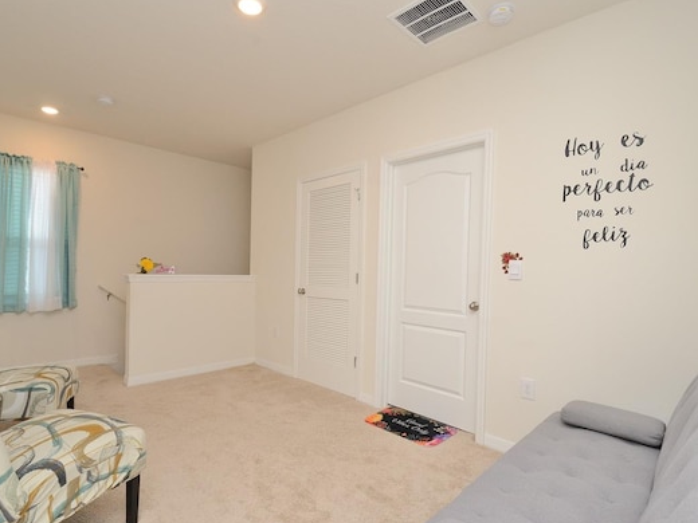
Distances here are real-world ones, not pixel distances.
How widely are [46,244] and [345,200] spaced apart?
3062mm

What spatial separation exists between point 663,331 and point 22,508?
2.73 m

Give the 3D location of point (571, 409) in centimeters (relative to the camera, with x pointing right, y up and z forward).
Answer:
(104, -69, 195)

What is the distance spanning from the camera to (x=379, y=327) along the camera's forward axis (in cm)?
326

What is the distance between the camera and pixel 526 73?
97.0 inches

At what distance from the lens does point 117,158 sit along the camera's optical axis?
14.8ft

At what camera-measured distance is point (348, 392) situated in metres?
3.51

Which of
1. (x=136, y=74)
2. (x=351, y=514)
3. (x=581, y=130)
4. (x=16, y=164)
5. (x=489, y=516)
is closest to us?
(x=489, y=516)

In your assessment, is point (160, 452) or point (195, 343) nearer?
point (160, 452)

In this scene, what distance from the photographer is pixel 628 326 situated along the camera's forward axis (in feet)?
6.92

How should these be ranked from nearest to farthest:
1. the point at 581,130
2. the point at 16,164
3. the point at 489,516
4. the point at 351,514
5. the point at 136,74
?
the point at 489,516 < the point at 351,514 < the point at 581,130 < the point at 136,74 < the point at 16,164

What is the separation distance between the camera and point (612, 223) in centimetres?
216

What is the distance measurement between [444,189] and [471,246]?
1.51 ft

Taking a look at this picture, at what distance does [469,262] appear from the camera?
279 cm

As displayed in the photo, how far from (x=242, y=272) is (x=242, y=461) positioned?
3.85m

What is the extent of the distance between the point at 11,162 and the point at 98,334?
6.35ft

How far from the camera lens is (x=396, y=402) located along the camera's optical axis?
3219mm

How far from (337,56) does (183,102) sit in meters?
1.54

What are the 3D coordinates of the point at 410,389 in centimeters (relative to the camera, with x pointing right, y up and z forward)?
(47, -98, 314)

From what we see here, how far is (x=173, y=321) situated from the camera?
12.9 ft

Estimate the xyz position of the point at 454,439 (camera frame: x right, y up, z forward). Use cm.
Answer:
(68, -116, 268)

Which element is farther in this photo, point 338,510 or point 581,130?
point 581,130

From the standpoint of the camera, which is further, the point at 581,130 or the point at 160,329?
the point at 160,329
